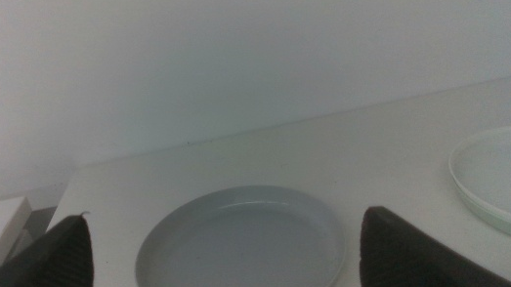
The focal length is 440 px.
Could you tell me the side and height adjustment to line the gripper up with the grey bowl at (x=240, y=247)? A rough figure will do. right 1 inch, then down 7 inches
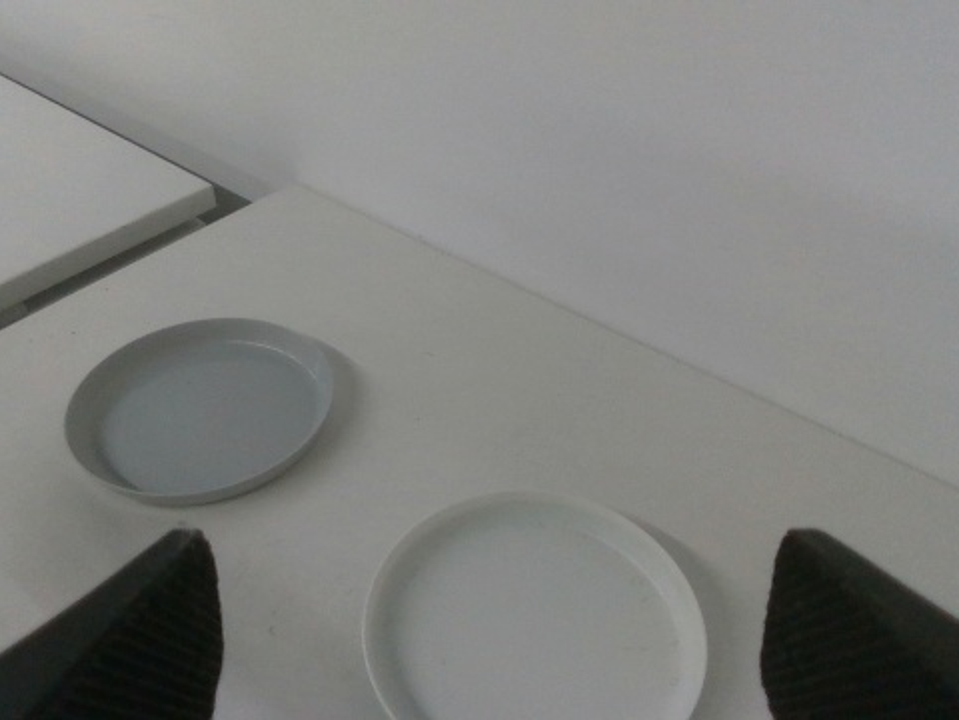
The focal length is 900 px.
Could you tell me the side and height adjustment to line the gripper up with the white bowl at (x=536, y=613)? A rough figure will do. right 2 inches, then down 10 inches
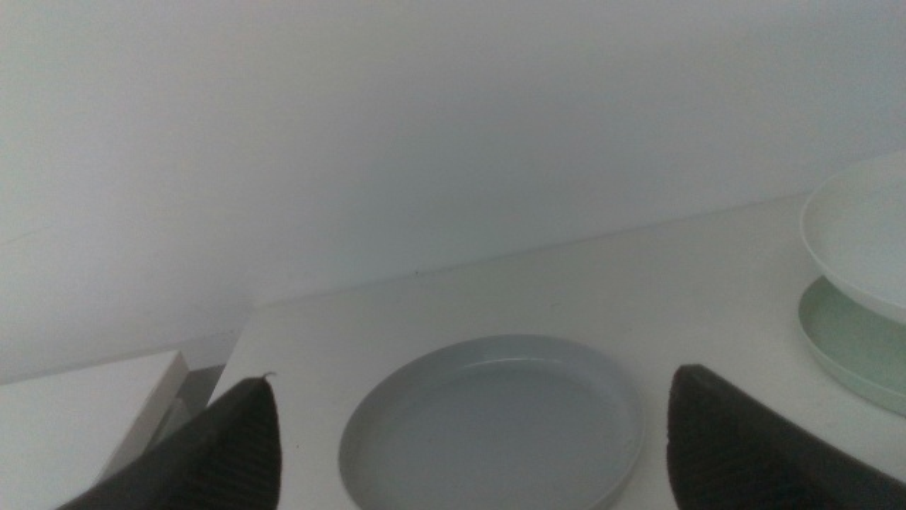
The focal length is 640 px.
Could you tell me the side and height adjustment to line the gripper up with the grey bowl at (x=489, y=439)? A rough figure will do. right 1 inch, then down 7 inches
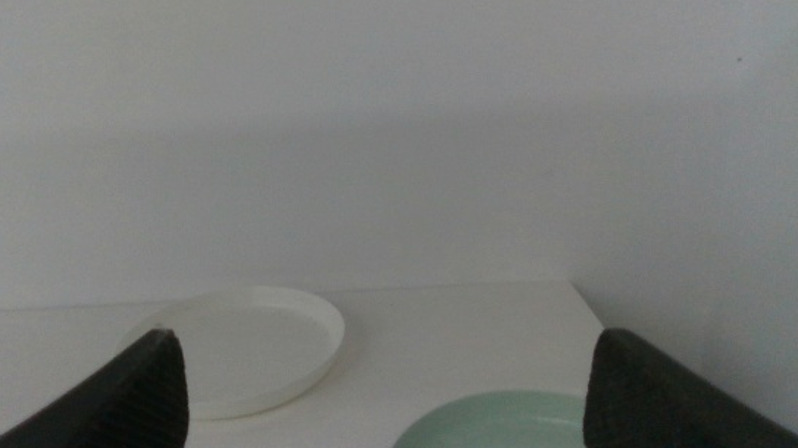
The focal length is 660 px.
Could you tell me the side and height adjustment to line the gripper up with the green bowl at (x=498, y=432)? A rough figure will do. right 4 inches, then down 9 inches
